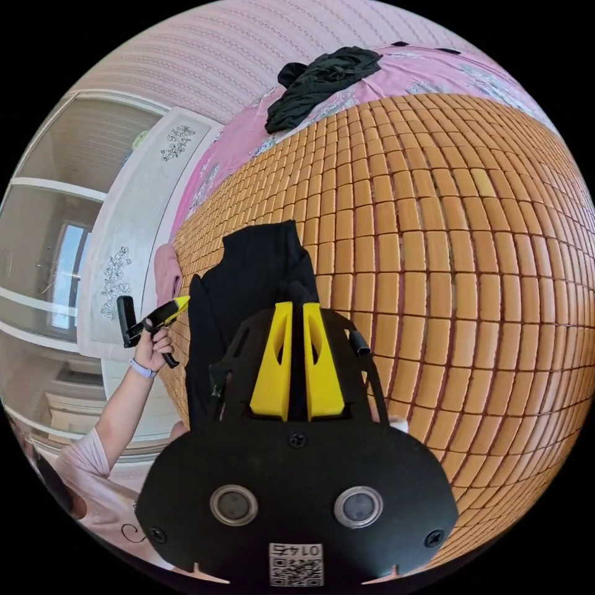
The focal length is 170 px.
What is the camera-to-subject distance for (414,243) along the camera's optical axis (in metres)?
0.132

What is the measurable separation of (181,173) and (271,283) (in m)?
1.232

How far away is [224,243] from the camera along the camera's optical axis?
0.290 meters

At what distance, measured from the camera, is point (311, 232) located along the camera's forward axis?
0.206 m

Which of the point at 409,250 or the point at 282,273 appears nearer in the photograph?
the point at 409,250

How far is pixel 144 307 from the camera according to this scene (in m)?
0.756

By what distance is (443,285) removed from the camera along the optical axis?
114 millimetres

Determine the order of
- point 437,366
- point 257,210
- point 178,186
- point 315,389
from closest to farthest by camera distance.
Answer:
point 315,389 < point 437,366 < point 257,210 < point 178,186

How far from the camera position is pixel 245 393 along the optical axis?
62 millimetres

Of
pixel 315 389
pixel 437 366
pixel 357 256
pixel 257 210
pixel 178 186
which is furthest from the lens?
pixel 178 186

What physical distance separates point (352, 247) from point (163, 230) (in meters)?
1.112

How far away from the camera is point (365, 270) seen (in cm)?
15.9

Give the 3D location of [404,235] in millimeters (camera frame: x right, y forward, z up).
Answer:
(102, 138, 65)

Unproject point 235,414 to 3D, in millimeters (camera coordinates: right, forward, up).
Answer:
(-23, 54, -41)

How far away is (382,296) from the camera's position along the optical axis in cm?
14.7

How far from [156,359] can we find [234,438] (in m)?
0.357

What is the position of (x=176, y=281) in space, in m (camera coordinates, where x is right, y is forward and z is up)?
(-0.415, 0.509, 0.078)

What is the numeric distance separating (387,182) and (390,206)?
0.114 feet

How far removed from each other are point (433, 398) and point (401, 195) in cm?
19.4

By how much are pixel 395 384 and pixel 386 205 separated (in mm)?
175

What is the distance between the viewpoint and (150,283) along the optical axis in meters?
0.775

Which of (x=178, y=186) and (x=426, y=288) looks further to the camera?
(x=178, y=186)

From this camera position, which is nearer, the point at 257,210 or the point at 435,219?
the point at 435,219
